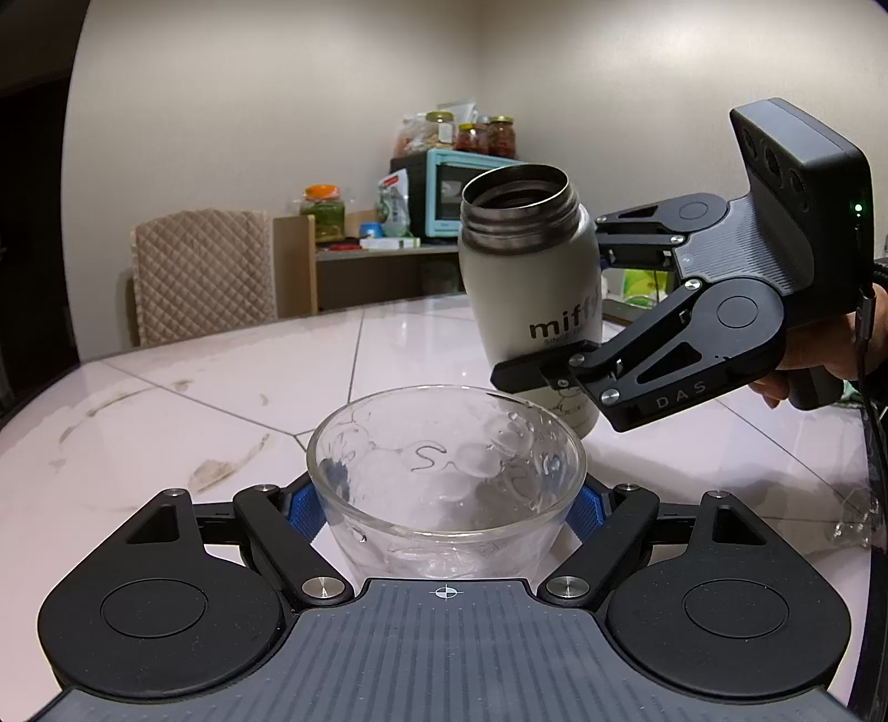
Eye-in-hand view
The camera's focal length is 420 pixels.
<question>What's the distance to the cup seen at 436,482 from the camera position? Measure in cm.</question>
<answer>The cup seen at 436,482 sits about 13.4 centimetres away.</answer>
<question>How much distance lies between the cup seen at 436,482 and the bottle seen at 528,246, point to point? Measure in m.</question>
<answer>Around 0.092 metres.</answer>
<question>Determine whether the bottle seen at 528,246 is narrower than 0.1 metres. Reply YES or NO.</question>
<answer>YES.</answer>
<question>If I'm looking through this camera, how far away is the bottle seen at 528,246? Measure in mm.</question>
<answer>153 millimetres or so.</answer>
